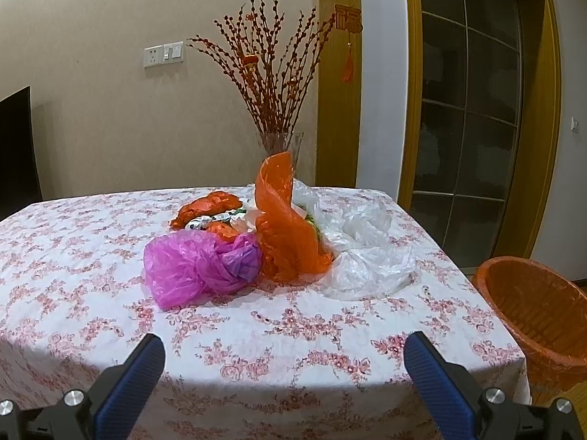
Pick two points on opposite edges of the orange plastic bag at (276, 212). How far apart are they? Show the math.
Physical span ≈ 13.3 cm
Edges: (259, 171), (301, 273)
Span in pixels = √((301 − 259)² + (273 − 171)²) = 110 px
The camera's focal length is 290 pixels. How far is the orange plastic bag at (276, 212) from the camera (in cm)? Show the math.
Distance = focal length × physical span / span in pixels = 290 × 13.3 / 110 = 35.1 cm
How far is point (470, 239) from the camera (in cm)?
157.3
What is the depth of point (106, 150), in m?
1.003
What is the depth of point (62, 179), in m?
1.037
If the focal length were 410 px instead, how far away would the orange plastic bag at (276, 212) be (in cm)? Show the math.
Distance = focal length × physical span / span in pixels = 410 × 13.3 / 110 = 49.6 cm
